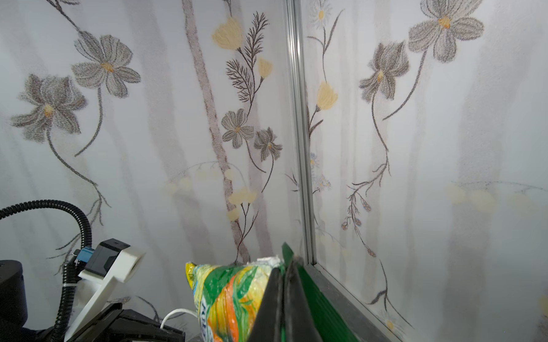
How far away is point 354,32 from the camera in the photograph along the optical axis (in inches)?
17.53

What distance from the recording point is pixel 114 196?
486mm

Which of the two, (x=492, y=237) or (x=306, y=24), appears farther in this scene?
(x=306, y=24)

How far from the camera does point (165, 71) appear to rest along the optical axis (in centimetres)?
47.1

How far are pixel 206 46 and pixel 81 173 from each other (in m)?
0.370

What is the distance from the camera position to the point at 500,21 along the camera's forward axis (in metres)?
0.264

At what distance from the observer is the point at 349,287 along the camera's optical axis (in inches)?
27.02

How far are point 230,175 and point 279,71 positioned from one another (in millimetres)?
317

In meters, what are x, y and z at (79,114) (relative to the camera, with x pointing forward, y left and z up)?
(0.423, 0.380, 0.105)

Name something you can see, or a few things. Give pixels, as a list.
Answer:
- green snack pouch [226, 299]

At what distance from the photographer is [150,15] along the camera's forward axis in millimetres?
434

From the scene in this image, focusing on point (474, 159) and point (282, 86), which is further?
point (282, 86)

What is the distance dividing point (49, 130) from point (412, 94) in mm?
688

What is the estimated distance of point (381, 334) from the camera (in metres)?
0.549

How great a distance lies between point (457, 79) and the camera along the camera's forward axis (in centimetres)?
31.9

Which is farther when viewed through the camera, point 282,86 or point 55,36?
point 282,86

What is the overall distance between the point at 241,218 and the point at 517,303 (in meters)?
0.597

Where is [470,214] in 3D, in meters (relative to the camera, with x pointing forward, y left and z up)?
(0.354, -0.345, -0.071)
